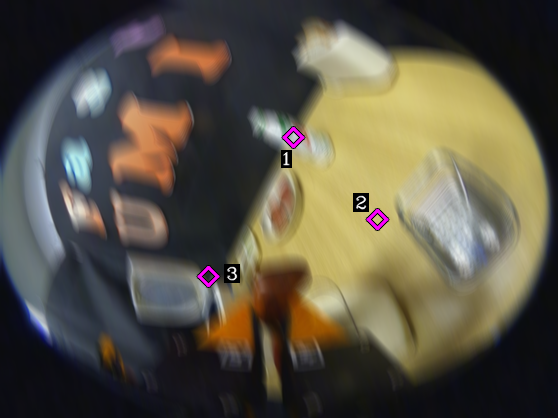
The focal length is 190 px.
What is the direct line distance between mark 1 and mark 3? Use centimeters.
Approximately 111.5 cm.
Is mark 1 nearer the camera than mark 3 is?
yes
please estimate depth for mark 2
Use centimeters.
Maybe 26.2 cm.
